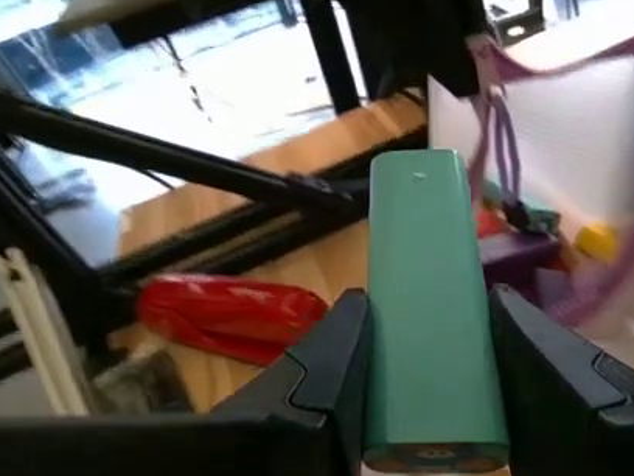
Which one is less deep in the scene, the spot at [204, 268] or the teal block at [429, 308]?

The teal block at [429, 308]

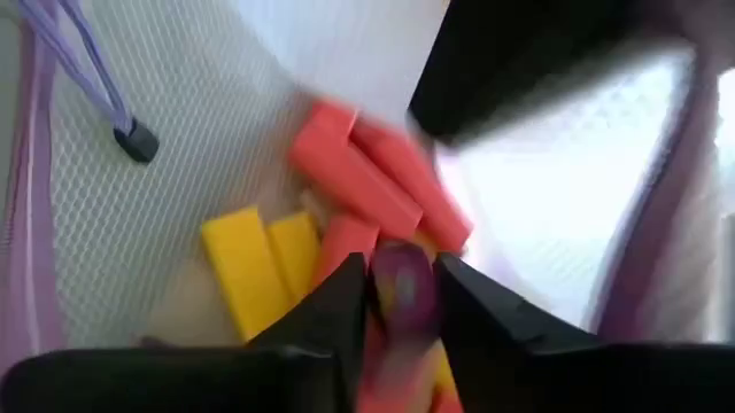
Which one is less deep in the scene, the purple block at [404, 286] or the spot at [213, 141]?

The purple block at [404, 286]

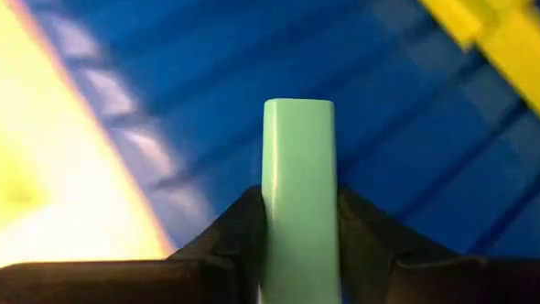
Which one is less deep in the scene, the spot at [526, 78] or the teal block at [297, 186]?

The teal block at [297, 186]

